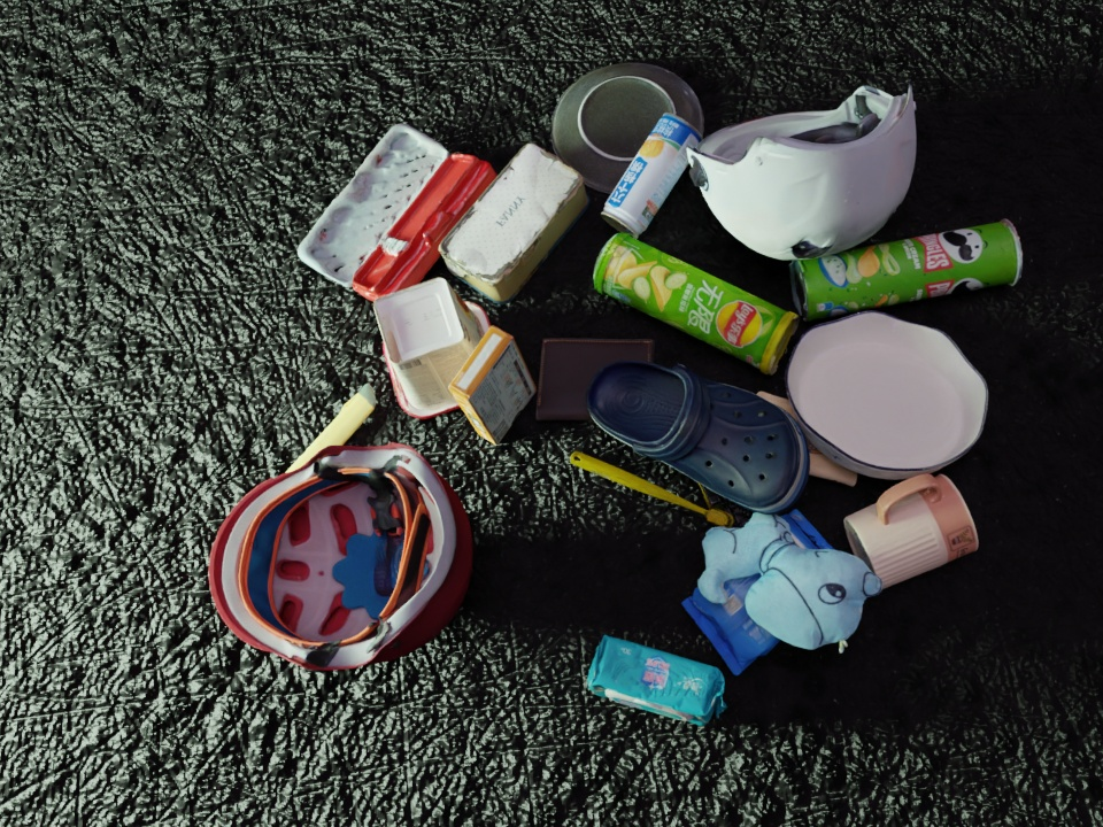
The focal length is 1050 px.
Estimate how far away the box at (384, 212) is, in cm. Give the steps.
Edge pixels: (443, 146), (343, 287)
Real size ≈ 19.3 cm
Apparent size = sqrt((443 - 343)^2 + (287 - 146)^2) = 173 px
Depth = focal length * real size / apparent size = 1050 * 19.3 / 173 = 117.1 cm
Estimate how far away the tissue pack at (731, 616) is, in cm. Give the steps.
Edge pixels: (709, 642), (827, 542)
Real size ≈ 15.2 cm
Apparent size = sqrt((827 - 709)^2 + (642 - 542)^2) = 155 px
Depth = focal length * real size / apparent size = 1050 * 15.2 / 155 = 103.0 cm
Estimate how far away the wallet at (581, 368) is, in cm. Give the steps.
Edge pixels: (540, 360), (652, 360)
Real size ≈ 12.0 cm
Apparent size = 652 - 540 = 112 px
Depth = focal length * real size / apparent size = 1050 * 12.0 / 112 = 112.5 cm
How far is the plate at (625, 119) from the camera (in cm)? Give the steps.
Edge pixels: (559, 158), (685, 82)
Real size ≈ 17.1 cm
Apparent size = sqrt((685 - 559)^2 + (158 - 82)^2) = 147 px
Depth = focal length * real size / apparent size = 1050 * 17.1 / 147 = 122.1 cm
